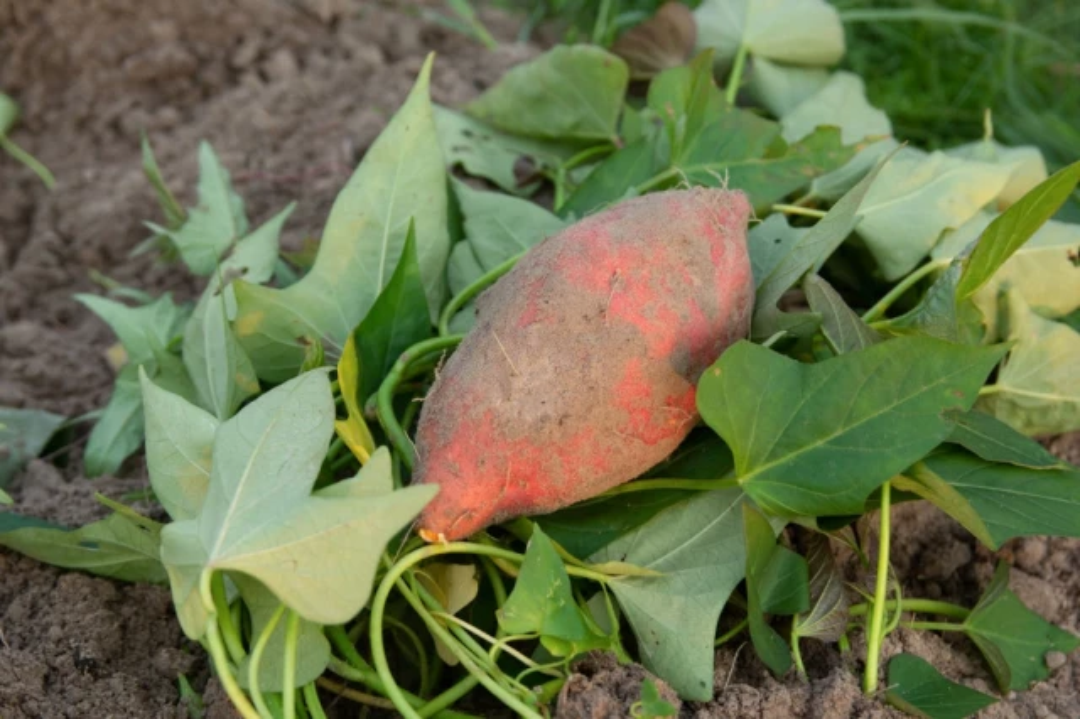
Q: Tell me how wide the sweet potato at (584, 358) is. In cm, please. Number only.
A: 8.0
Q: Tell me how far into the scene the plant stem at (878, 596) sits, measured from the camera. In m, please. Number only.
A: 0.592
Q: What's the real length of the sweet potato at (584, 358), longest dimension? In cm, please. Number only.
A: 15.4
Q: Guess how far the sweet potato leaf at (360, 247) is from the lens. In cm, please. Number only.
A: 65.8
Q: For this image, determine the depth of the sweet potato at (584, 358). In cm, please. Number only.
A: 57.8
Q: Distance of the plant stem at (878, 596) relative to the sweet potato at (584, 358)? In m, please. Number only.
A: 0.128
